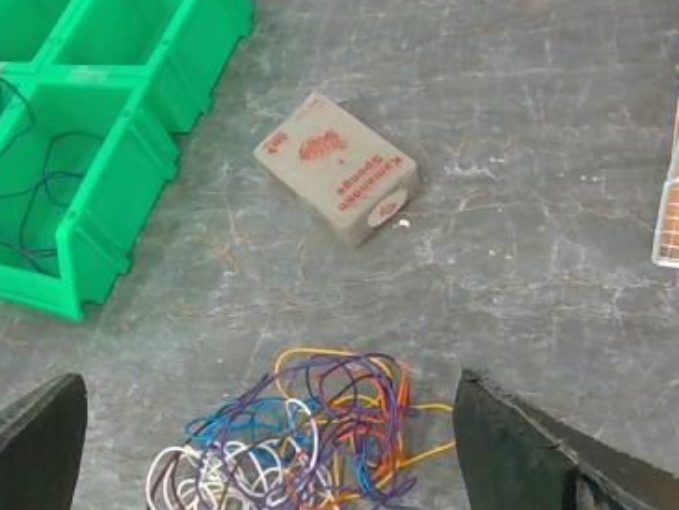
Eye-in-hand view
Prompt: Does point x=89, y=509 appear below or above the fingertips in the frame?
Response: In the frame, point x=89, y=509 is below the fingertips.

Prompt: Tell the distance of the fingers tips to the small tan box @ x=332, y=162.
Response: Around 37.7cm, I'd say.

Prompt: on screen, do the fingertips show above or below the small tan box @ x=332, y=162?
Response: In the image, the fingertips are below the small tan box @ x=332, y=162.

